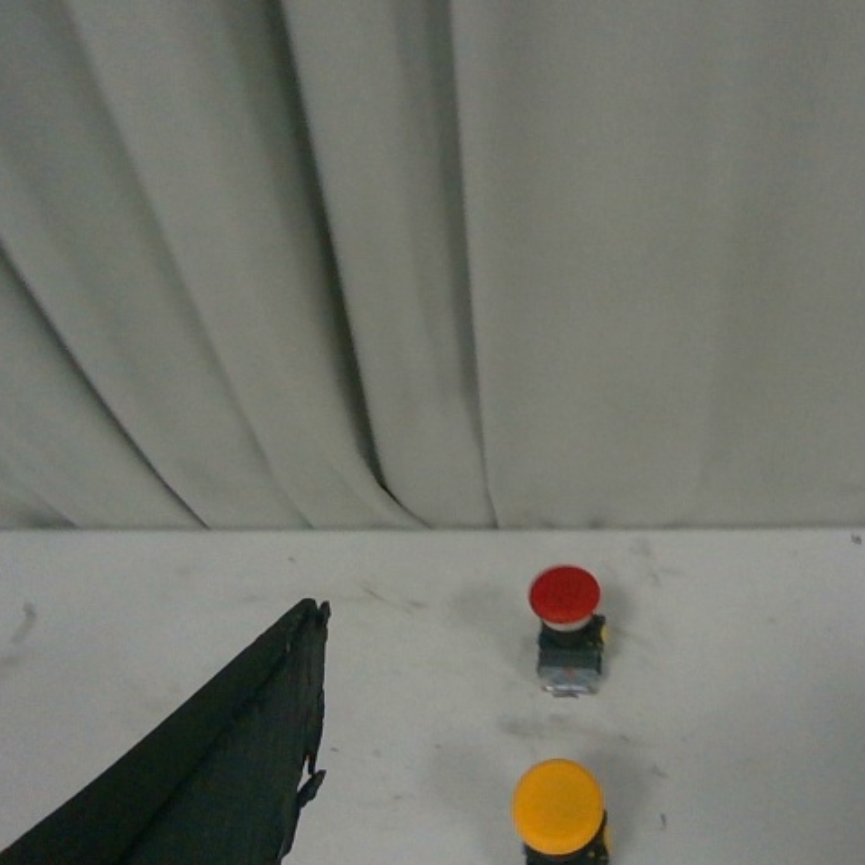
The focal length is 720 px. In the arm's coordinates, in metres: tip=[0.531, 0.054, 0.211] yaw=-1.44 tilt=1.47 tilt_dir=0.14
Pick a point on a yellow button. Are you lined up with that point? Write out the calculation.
Yellow button: at (559, 811)
Where the gripper would land if it went straight down: below the picture
Offset right in the picture: about -0.014 m
Offset up in the picture: about 0.073 m
Picture right, in the arm's axes = (cos(yaw), sin(yaw)) = (cos(-1.44), sin(-1.44)) = (0.130, -0.991)
Picture up, in the arm's axes = (-sin(yaw), cos(yaw)) = (0.991, 0.130)
Move = offset right * picture right + offset up * picture up = -0.014 * (0.130, -0.991) + 0.073 * (0.991, 0.130) = (0.071, 0.023) m
Goal = tip + move = (0.531, 0.054) + (0.071, 0.023) = (0.602, 0.077) m
Length of the move = sqrt(0.071^2 + 0.023^2) = 0.075 m
Lined up (within 0.02 m)? 0.075 >= 0.02, so no
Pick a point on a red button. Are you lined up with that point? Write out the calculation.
Red button: at (566, 628)
Where the gripper would land if it went straight down: below the picture
Offset right in the picture: about -0.008 m
Offset up in the picture: about 0.176 m
Picture right, in the arm's axes = (cos(yaw), sin(yaw)) = (cos(-1.44), sin(-1.44)) = (0.130, -0.991)
Picture up, in the arm's axes = (-sin(yaw), cos(yaw)) = (0.991, 0.130)
Move = offset right * picture right + offset up * picture up = -0.008 * (0.130, -0.991) + 0.176 * (0.991, 0.130) = (0.173, 0.031) m
Goal = tip + move = (0.531, 0.054) + (0.173, 0.031) = (0.704, 0.085) m
Length of the move = sqrt(0.173^2 + 0.031^2) = 0.176 m
Lined up (within 0.02 m)? 0.176 >= 0.02, so no
